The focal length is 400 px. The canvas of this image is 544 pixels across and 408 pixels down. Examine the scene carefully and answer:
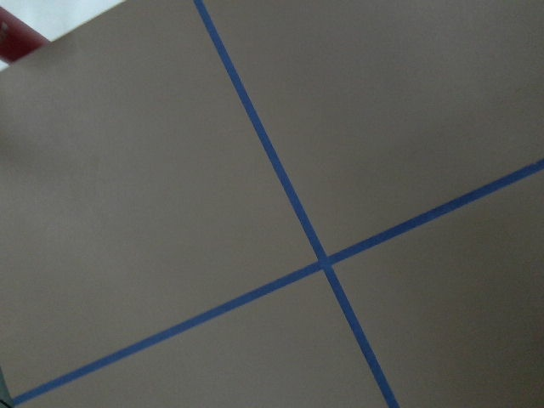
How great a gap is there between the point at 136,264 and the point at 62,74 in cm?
25.4

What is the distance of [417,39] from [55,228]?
461 mm

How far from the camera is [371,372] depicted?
0.396 m

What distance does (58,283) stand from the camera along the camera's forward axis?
0.458 meters

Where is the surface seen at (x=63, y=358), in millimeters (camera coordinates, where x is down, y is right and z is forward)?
(173, -238, 448)

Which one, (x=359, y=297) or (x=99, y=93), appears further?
(x=99, y=93)

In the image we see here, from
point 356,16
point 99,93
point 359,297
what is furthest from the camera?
point 99,93

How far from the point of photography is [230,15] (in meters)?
0.458

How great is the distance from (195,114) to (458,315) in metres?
0.351

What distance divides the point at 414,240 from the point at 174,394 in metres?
0.301

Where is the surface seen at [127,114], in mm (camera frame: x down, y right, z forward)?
(-108, -171, 465)

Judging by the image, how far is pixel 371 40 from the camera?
0.430 metres

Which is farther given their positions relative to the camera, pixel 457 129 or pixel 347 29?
pixel 347 29

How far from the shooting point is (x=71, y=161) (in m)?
0.470

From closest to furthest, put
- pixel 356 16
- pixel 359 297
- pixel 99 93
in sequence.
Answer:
pixel 359 297, pixel 356 16, pixel 99 93

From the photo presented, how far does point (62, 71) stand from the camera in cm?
48.4

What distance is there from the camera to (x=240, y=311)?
42.2cm

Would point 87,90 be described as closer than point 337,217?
No

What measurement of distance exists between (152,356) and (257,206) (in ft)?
0.658

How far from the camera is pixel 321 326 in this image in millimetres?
408

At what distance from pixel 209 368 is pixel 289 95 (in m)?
0.308

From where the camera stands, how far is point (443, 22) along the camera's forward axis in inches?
16.54

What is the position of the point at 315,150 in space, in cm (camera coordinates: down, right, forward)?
(-6.1, 4.7, 42.7)
